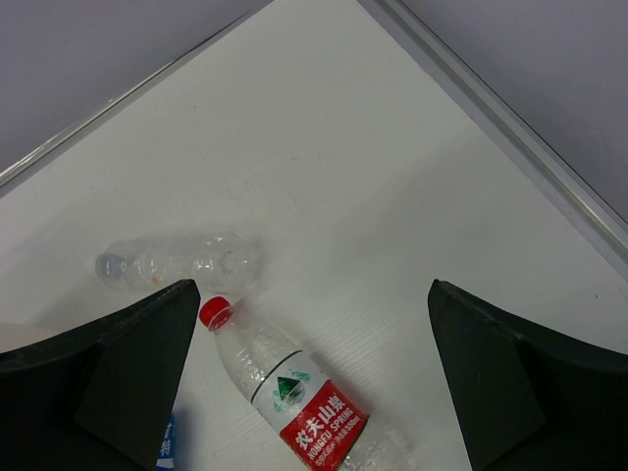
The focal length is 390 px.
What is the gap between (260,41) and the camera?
20.49 inches

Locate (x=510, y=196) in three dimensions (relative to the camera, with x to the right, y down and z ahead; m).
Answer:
(0.190, -0.035, 0.364)

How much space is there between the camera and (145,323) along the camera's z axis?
105 mm

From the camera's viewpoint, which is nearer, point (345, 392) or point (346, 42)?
point (345, 392)

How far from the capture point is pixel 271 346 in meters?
0.339

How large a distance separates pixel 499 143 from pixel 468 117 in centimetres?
4.2

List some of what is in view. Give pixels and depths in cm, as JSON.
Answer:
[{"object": "red-labelled bottle", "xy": [294, 392], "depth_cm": 31.2}]

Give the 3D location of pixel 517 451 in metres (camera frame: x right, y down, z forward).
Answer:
(0.045, 0.047, 0.083)

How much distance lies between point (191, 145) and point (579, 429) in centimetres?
50.1

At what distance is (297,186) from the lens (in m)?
0.435

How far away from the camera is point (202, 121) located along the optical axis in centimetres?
50.7

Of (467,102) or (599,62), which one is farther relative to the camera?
(467,102)

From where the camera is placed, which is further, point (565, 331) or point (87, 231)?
point (87, 231)

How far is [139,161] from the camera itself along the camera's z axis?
0.518 m

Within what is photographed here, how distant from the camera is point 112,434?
0.291ft

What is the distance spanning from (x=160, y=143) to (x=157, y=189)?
0.227 ft

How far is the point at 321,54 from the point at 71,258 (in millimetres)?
417

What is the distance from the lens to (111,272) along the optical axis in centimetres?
44.4
